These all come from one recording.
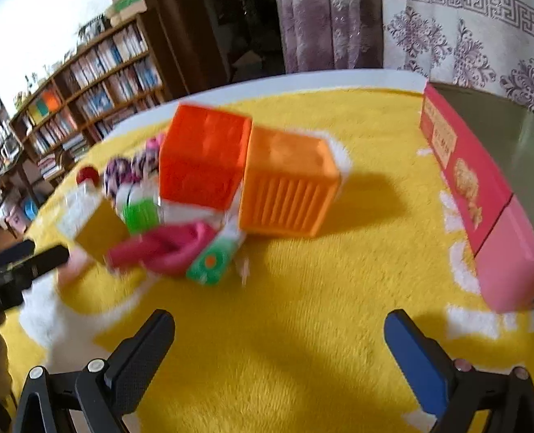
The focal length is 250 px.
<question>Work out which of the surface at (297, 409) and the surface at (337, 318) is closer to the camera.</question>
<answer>surface at (297, 409)</answer>
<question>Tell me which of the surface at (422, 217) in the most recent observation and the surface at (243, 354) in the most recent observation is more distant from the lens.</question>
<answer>surface at (422, 217) in the most recent observation</answer>
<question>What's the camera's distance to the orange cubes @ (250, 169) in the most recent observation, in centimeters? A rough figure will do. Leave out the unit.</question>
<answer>13</answer>
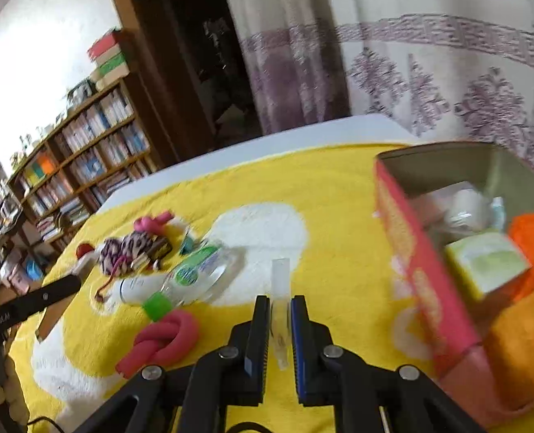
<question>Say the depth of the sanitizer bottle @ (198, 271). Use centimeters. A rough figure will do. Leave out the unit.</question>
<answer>22</answer>
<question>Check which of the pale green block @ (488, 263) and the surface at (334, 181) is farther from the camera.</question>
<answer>surface at (334, 181)</answer>
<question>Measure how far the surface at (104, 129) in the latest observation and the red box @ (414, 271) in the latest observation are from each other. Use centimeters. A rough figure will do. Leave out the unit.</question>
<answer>177</answer>
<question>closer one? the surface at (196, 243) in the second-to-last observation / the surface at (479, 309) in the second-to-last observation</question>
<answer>surface at (479, 309) in the second-to-last observation</answer>
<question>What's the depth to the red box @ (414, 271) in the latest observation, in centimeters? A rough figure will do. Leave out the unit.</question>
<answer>15</answer>
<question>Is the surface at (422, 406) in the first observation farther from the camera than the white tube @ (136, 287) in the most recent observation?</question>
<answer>No.</answer>
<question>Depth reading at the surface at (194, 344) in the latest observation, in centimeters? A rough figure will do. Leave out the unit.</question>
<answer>18</answer>
